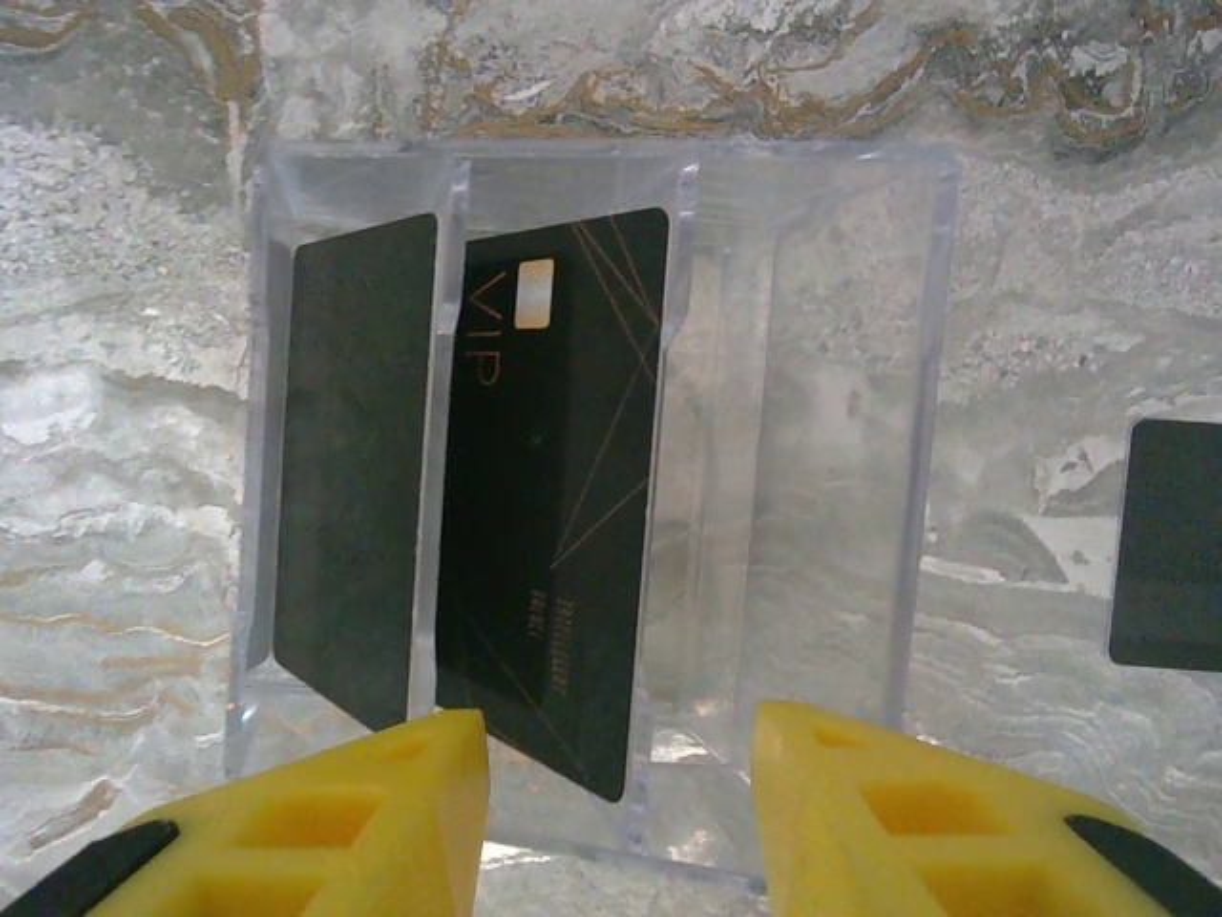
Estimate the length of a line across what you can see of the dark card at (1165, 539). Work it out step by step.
True size: about 5.4 cm
Edge pixels: (1165, 421), (1165, 667)
Size in the image = 667 - 421 = 246 px
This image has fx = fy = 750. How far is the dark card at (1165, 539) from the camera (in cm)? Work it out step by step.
Distance from the camera = focal length * true size / size in the image = 750 * 5.4 / 246 = 16.5 cm
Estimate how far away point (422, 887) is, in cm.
6.7
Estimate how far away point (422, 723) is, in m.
0.086
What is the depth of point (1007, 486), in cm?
16.0
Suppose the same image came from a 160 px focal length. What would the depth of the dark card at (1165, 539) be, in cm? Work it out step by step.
Distance from the camera = focal length * true size / size in the image = 160 * 5.4 / 246 = 3.5 cm
